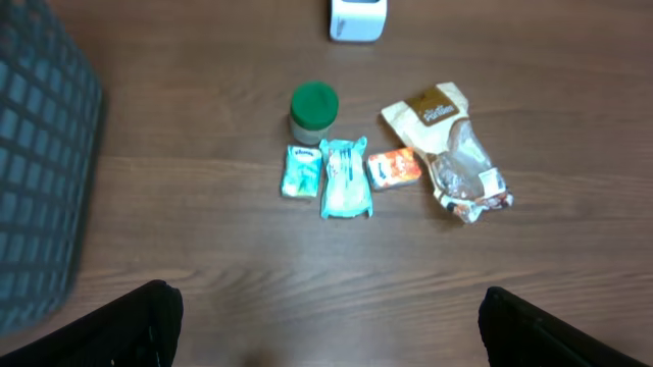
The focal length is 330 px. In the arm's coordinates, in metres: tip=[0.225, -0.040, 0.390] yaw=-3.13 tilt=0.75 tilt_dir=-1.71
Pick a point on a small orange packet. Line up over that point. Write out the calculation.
Small orange packet: at (393, 166)
Going straight down, the gripper lands at: (287, 284)
Offset right in the picture ~ 0.150 m
Offset up in the picture ~ 0.173 m
Picture right, in the arm's axes = (cos(yaw), sin(yaw)) = (cos(-3.13), sin(-3.13)) = (-1.000, -0.012)
Picture up, in the arm's axes = (-sin(yaw), cos(yaw)) = (0.012, -1.000)
Move = offset right * picture right + offset up * picture up = 0.150 * (-1.000, -0.012) + 0.173 * (0.012, -1.000) = (-0.148, -0.175) m
New position = tip + move = (0.225, -0.040) + (-0.148, -0.175) = (0.077, -0.215) m
Length of the move = sqrt((-0.148)**2 + (-0.175)**2) = 0.229 m
Lined up to begin with (within 0.02 m)? 0.229 >= 0.02, so no
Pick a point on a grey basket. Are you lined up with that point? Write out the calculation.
Grey basket: at (51, 90)
Going straight down, the gripper lands at: (287, 284)
Offset right in the picture ~ -0.269 m
Offset up in the picture ~ 0.200 m
Picture right, in the arm's axes = (cos(yaw), sin(yaw)) = (cos(-3.13), sin(-3.13)) = (-1.000, -0.012)
Picture up, in the arm's axes = (-sin(yaw), cos(yaw)) = (0.012, -1.000)
Move = offset right * picture right + offset up * picture up = -0.269 * (-1.000, -0.012) + 0.200 * (0.012, -1.000) = (0.271, -0.197) m
New position = tip + move = (0.225, -0.040) + (0.271, -0.197) = (0.496, -0.237) m
Length of the move = sqrt(0.271**2 + (-0.197)**2) = 0.335 m
Lined up (within 0.02 m)? 0.335 >= 0.02, so no
